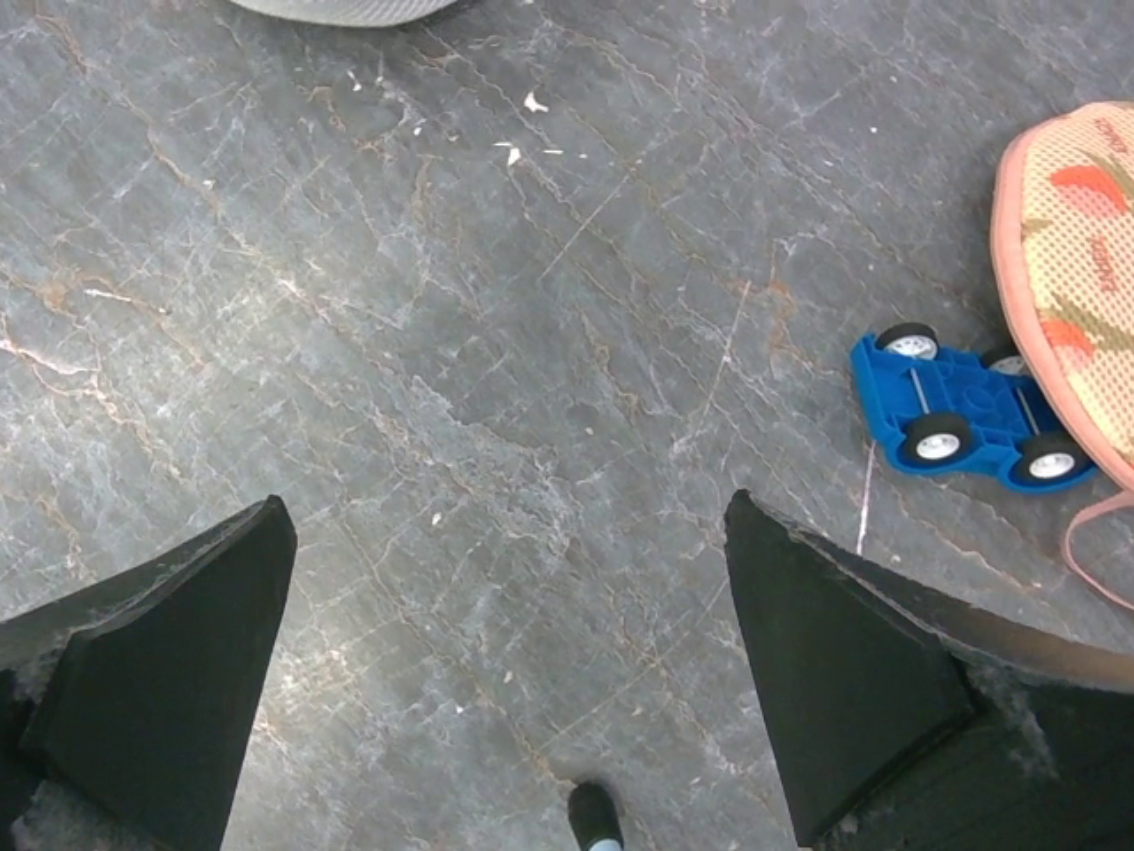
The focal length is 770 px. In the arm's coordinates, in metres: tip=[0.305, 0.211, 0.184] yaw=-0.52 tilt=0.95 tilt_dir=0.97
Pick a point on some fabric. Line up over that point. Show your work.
Fabric: at (1131, 199)
Where the gripper would land: (467, 493)
Error right in the picture: about 0.259 m
Error up in the picture: about 0.115 m
Picture right, in the arm's axes = (cos(yaw), sin(yaw)) = (cos(-0.52), sin(-0.52)) = (0.868, -0.497)
Picture up, in the arm's axes = (-sin(yaw), cos(yaw)) = (0.497, 0.868)
Move = error right * picture right + error up * picture up = 0.259 * (0.868, -0.497) + 0.115 * (0.497, 0.868) = (0.282, -0.029) m
New position = tip + move = (0.305, 0.211) + (0.282, -0.029) = (0.587, 0.182) m
Distance to move = sqrt(0.282^2 + (-0.029)^2) = 0.283 m
Lined up before moving (within 0.02 m)? 0.283 >= 0.02, so no
